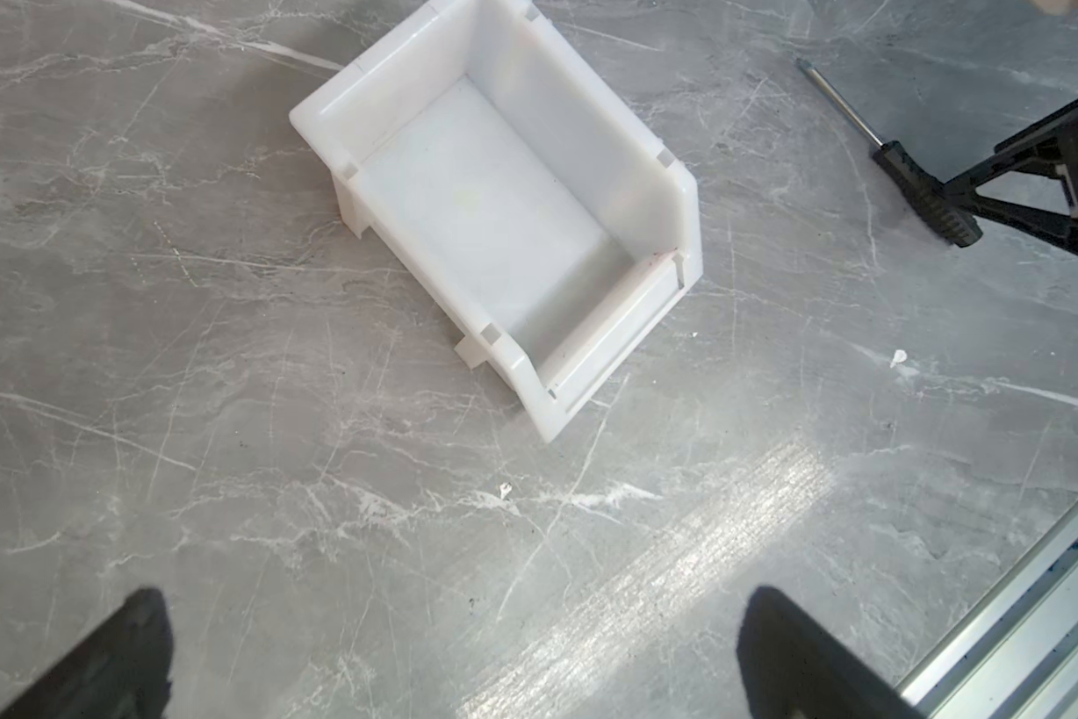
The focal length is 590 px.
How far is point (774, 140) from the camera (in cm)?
36.1
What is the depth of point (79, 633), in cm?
27.3
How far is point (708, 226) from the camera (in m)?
0.345
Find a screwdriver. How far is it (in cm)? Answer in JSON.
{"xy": [946, 218], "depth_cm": 35.2}
